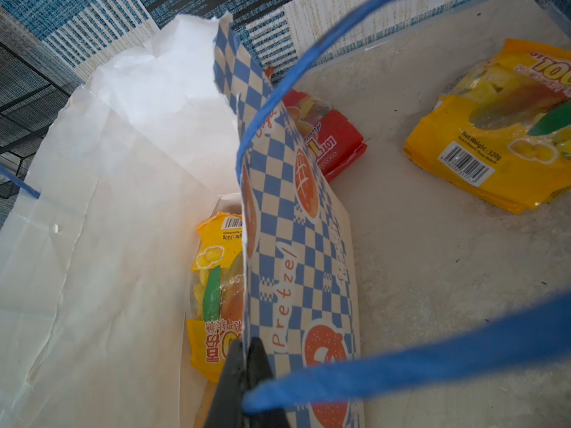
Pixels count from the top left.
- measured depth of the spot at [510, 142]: 12 inches
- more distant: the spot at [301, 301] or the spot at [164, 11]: the spot at [164, 11]
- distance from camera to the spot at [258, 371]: 3 inches
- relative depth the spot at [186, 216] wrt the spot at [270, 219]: 7 inches
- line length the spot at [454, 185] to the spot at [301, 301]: 10 inches
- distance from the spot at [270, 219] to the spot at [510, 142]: 11 inches
